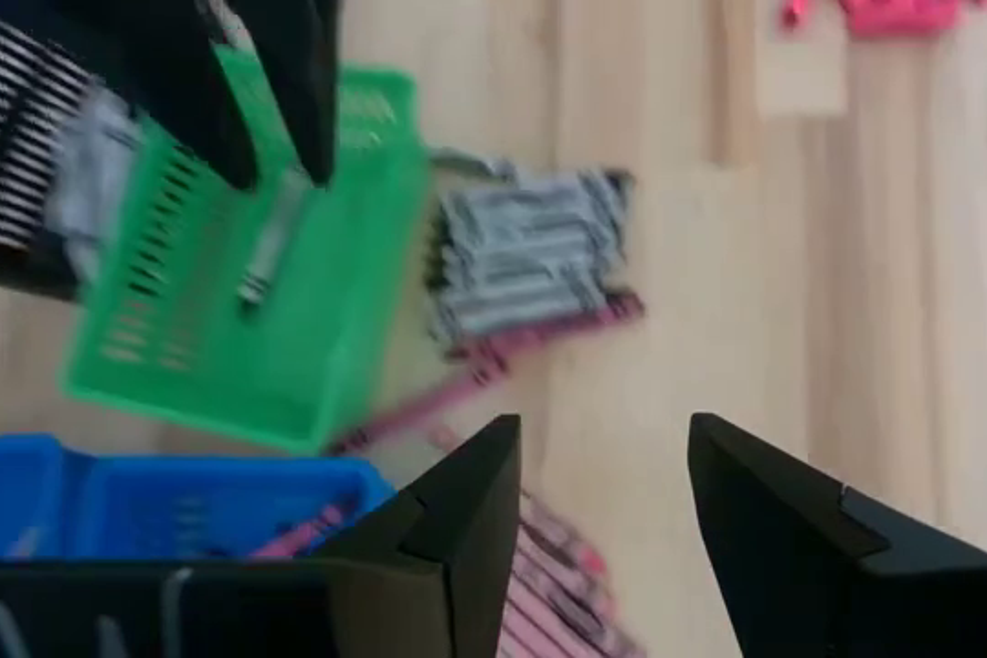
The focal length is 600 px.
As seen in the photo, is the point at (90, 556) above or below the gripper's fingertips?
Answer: In the photo, the point at (90, 556) is below the gripper's fingertips.
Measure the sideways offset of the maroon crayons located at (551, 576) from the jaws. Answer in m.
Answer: Should be 0.012 m to the left.
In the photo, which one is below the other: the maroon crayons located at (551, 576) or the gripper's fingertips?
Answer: In the photo, the maroon crayons located at (551, 576) is below the gripper's fingertips.
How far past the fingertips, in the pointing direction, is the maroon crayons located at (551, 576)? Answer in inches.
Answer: About 3.7 in along the axis.
